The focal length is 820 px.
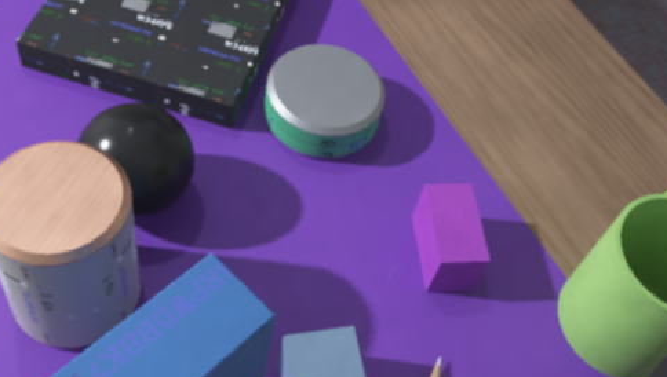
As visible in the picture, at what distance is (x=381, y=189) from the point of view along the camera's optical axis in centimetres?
58.3

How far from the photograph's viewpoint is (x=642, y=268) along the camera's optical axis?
22.02 inches

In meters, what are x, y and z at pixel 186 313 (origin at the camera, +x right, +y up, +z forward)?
(-0.058, -0.049, 0.330)

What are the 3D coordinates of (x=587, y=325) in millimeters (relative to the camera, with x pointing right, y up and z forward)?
(158, -85, 512)

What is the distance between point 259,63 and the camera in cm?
62.5

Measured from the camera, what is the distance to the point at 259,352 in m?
0.356

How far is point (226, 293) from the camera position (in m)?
0.337

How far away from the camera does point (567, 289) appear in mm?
541

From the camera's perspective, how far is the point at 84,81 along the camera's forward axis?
1.942 feet

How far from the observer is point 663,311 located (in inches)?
17.90

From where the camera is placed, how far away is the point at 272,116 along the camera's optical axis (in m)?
0.580
